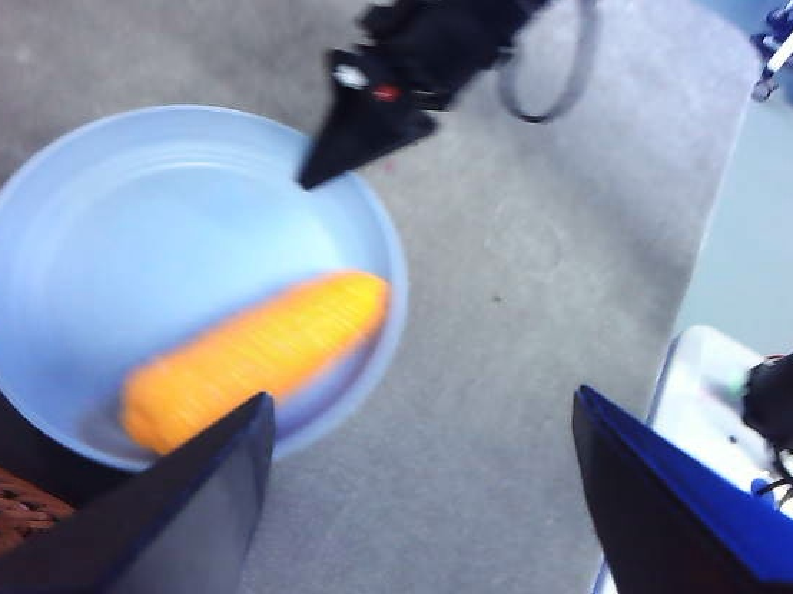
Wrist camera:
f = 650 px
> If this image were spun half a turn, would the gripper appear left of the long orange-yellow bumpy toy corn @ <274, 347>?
yes
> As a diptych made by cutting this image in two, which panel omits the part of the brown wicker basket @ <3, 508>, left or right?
right
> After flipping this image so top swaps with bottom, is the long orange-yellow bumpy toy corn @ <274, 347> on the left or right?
left
